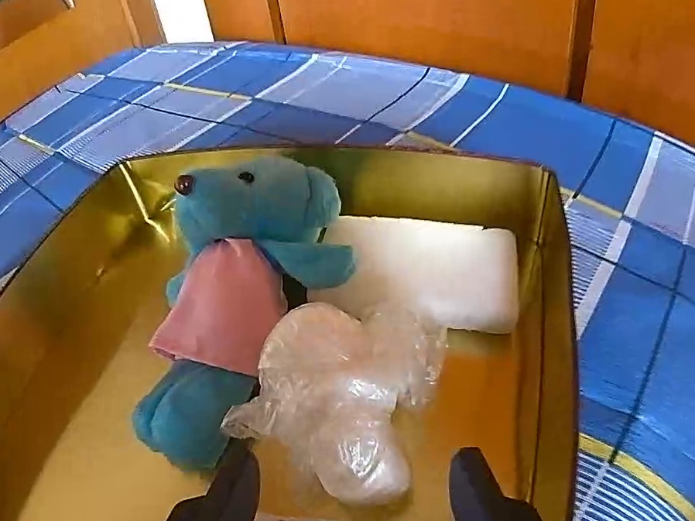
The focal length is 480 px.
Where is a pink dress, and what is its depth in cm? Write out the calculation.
Pixel: (224, 315)
Endpoints: (201, 363), (254, 245)
Apparent span = √((254 - 201)² + (363 - 245)²) = 129 px
Physical span ≈ 5.6 cm
Depth = focal length · physical span / apparent span = 480 · 5.6 / 129 = 20.8 cm
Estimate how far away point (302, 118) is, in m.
0.369
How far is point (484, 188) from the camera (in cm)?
23.2
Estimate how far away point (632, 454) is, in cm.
16.8
